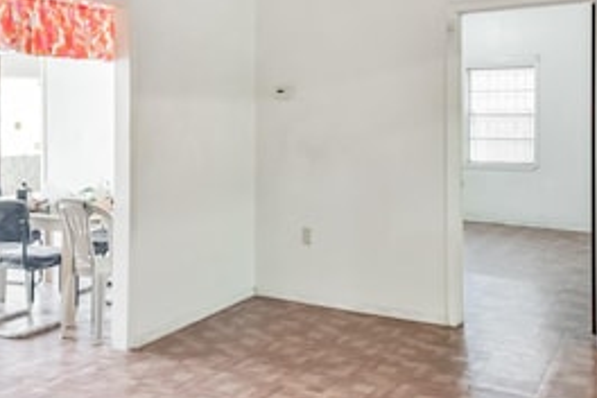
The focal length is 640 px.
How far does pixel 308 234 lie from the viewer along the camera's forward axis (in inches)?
186

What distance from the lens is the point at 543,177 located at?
24.8 feet

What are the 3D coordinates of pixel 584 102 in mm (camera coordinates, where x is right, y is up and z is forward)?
(3264, 1116, 7153)

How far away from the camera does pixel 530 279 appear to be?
539 centimetres

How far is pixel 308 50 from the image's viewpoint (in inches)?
178

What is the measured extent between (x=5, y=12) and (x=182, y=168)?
1.59 metres

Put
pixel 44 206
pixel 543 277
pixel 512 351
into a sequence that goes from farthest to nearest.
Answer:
pixel 543 277 > pixel 44 206 > pixel 512 351

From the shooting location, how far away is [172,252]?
4170mm

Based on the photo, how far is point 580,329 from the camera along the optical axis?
4.15 m

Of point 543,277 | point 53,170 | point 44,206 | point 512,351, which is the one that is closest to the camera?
point 512,351

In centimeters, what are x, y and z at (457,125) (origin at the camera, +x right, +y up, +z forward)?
(103, 49, 406)

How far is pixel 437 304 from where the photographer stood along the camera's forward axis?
14.0 ft

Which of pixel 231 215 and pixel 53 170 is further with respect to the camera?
pixel 53 170

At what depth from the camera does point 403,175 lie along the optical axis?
168 inches

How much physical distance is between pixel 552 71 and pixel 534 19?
0.66 metres

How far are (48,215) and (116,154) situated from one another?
88cm

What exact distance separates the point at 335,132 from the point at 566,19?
13.9 ft

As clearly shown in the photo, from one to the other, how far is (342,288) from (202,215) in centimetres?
111

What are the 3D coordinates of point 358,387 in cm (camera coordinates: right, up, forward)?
(30, -92, 334)

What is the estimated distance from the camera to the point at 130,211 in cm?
382

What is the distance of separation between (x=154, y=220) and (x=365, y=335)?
1485 mm

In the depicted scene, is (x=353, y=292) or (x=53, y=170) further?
(x=53, y=170)

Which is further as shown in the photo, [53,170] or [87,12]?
[53,170]
